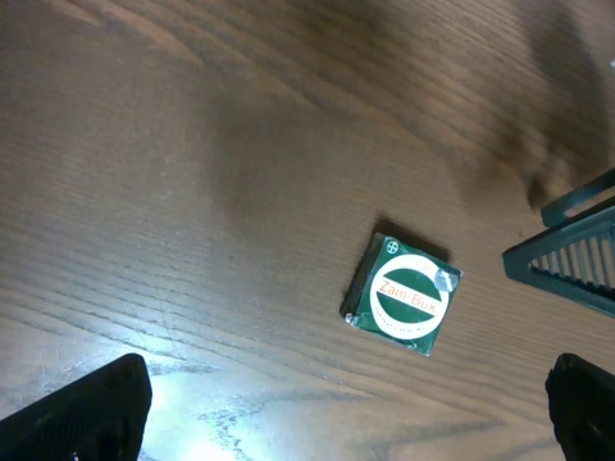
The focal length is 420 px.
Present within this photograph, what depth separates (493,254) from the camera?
306mm

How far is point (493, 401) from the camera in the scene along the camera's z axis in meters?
0.31

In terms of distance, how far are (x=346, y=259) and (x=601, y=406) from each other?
214 mm

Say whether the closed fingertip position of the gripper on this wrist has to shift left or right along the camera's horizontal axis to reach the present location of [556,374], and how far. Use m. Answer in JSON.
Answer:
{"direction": "right", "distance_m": 0.047}

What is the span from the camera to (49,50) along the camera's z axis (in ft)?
0.81

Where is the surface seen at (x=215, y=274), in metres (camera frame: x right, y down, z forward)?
(-0.056, 0.028, 0.266)

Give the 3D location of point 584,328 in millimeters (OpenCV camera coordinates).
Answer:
(231, 82, 324)

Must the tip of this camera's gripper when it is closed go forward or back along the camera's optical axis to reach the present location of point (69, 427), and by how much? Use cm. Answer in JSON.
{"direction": "back", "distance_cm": 2.1}

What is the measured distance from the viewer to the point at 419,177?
0.963 feet

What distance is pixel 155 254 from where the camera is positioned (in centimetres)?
25.9

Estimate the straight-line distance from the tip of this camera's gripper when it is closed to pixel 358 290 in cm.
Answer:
17.5

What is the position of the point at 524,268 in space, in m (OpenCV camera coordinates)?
(0.112, 0.020, 0.205)

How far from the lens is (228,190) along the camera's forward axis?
26.7cm

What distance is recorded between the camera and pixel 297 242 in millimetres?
276

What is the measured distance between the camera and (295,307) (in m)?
0.28

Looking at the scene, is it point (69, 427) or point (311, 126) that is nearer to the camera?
point (69, 427)

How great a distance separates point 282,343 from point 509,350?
0.581 ft

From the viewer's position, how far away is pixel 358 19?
11.17 inches

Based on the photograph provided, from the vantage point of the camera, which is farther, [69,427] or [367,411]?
[367,411]

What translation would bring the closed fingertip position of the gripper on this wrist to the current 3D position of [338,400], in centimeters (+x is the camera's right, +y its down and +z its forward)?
(1.4, 8.2, 18.7)

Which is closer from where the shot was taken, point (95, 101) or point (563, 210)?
point (95, 101)

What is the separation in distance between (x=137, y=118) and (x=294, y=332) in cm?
16.3

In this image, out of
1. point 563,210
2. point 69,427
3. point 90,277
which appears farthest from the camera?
point 563,210

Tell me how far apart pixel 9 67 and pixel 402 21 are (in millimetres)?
244

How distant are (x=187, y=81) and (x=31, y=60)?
0.08 metres

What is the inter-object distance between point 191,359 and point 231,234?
8.0 centimetres

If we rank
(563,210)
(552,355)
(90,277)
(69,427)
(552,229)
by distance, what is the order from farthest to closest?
(552,355), (563,210), (90,277), (552,229), (69,427)
